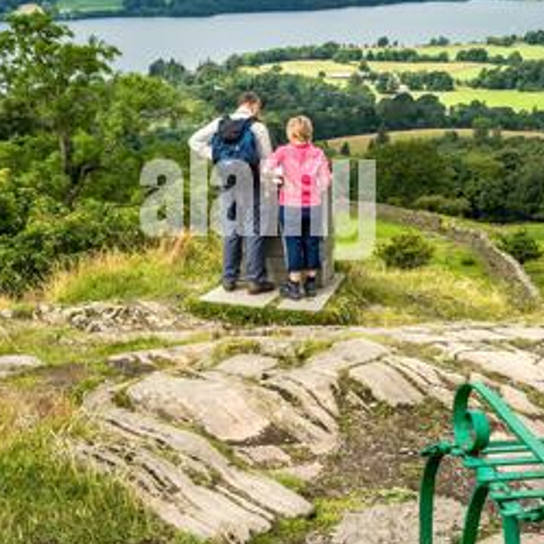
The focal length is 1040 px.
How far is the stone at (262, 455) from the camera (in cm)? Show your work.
Opposite edges: (236, 456), (290, 456)
True size ≈ 32.6 cm
Size in the image = 290 - 236 = 54 px
Depth = focal length · true size / size in the image = 1040 · 32.6 / 54 = 627.9 cm
